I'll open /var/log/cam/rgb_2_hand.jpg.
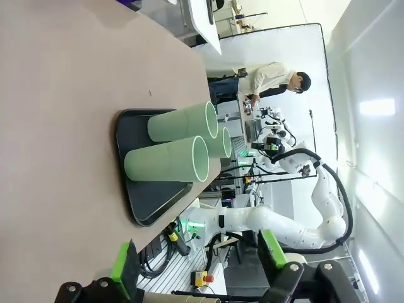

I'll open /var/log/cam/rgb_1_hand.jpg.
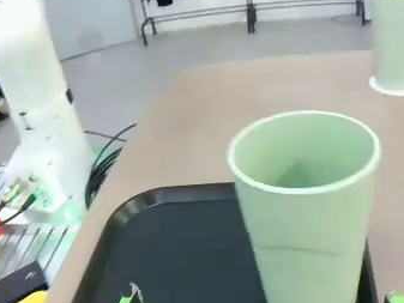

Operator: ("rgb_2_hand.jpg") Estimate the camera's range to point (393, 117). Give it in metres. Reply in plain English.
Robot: Maybe 2.47 m.
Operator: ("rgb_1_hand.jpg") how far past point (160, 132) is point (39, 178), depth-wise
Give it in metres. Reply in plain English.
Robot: Roughly 0.10 m farther from the camera.
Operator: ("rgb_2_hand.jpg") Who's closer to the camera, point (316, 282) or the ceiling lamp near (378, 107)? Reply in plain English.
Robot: Point (316, 282) is the nearer one.
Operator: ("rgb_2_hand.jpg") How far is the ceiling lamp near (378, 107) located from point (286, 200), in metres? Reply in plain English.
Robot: The distance is about 2.25 m.
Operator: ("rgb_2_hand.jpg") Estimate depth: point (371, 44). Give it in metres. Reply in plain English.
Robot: The depth is 2.68 m.
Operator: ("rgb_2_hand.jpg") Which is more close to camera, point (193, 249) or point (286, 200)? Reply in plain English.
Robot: That would be point (193, 249).
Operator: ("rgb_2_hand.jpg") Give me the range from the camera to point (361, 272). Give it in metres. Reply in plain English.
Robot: Depth: 3.18 m.
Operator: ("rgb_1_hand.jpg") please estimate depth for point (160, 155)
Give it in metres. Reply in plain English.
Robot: Roughly 0.57 m.
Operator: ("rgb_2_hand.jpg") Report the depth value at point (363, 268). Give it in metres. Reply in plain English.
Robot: Close to 3.14 m.
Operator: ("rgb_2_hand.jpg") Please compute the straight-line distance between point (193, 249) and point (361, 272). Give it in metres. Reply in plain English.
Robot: About 4.27 m.
